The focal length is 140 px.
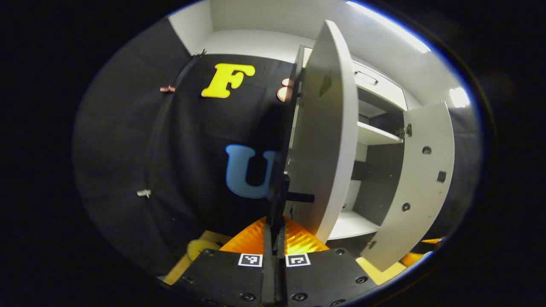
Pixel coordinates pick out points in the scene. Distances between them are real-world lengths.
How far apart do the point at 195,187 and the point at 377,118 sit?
1117 millimetres

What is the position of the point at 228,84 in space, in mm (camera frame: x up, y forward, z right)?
(491, 696, -265)

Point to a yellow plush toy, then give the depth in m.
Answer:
(196, 247), 0.411 m

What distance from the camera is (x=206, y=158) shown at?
68.0 cm

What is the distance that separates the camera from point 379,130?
0.392 m

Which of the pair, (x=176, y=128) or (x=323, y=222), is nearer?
(x=323, y=222)

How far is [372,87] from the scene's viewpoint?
0.352 metres

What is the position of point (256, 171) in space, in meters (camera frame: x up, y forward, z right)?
(-0.092, 0.707, -0.085)

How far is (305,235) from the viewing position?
8.9 centimetres

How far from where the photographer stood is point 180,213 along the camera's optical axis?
0.666 metres

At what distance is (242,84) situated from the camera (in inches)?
27.72

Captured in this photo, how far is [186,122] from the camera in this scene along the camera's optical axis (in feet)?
2.148

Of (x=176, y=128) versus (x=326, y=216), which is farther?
(x=176, y=128)

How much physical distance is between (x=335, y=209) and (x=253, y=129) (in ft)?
2.181

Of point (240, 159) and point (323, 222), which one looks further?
point (240, 159)

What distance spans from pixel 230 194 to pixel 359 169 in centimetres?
74.4

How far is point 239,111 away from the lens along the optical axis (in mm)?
699

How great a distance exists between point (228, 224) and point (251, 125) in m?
0.681
